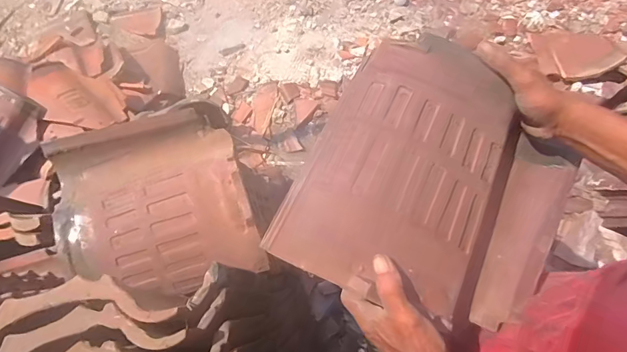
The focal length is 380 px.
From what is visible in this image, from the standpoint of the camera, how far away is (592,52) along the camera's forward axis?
1600 millimetres

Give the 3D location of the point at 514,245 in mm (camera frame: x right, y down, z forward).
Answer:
(262, 90, 501)

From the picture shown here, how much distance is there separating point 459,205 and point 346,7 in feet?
5.460

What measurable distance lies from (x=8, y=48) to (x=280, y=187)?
169.5cm

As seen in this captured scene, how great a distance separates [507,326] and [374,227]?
0.735ft

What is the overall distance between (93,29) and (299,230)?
1.946m

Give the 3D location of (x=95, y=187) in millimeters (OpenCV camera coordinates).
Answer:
(-372, 19, 656)

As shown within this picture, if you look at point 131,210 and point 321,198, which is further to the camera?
point 131,210

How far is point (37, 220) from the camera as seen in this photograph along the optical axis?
0.750 m

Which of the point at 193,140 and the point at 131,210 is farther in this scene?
the point at 193,140

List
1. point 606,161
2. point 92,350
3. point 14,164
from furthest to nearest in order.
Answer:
1. point 14,164
2. point 606,161
3. point 92,350

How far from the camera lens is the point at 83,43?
182.1cm

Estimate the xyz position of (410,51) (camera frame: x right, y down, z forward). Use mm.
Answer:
(115, -148, 456)

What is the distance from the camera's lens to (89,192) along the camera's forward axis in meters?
0.652

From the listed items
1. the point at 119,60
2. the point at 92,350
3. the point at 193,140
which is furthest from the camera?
the point at 119,60

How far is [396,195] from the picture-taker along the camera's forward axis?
1.368 feet

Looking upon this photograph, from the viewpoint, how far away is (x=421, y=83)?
448 mm

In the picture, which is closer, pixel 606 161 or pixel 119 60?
pixel 606 161

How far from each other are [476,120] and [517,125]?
7.2 cm

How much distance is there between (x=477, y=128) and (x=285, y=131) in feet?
3.678

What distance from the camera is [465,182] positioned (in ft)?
1.438

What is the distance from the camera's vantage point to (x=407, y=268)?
0.405m

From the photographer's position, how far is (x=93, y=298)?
1.363ft
